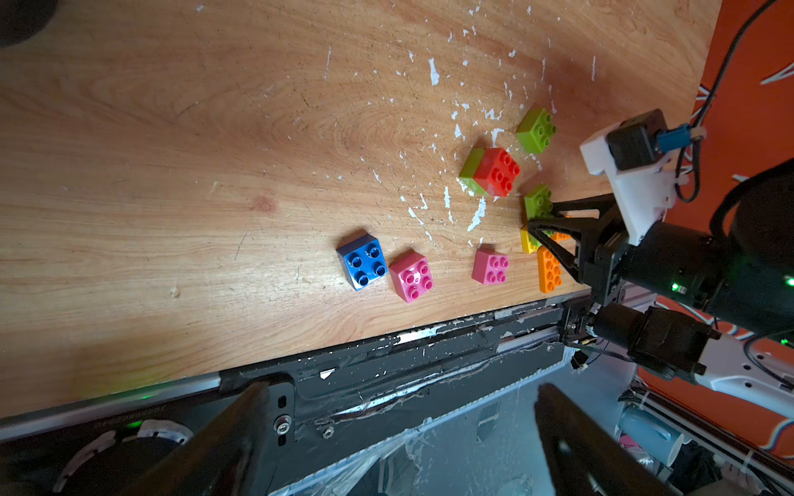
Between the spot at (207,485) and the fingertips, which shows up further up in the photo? The fingertips
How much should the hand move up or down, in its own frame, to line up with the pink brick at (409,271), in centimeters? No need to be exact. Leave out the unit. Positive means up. -5
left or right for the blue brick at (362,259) left
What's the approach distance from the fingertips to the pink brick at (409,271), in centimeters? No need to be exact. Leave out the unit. 15
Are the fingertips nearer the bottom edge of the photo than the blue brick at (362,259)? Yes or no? Yes
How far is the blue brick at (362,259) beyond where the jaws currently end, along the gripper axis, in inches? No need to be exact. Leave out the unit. 5
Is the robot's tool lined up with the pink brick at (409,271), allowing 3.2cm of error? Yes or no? No
